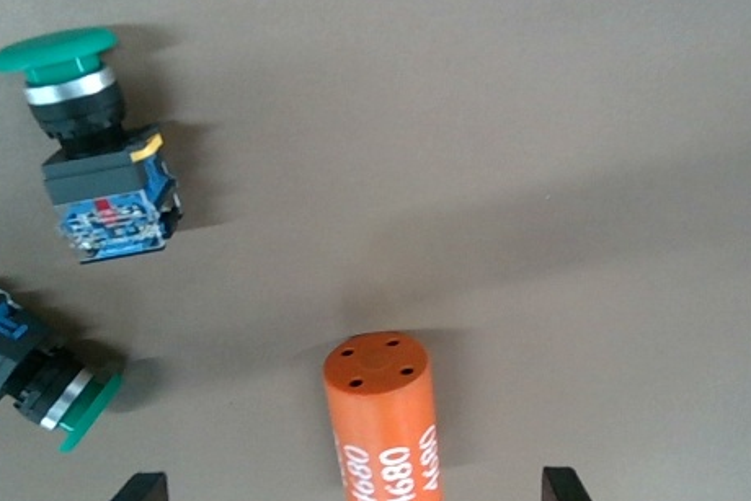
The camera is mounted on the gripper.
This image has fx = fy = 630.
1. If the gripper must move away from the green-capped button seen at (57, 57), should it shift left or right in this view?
Right
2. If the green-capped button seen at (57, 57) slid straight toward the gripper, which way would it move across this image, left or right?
Right
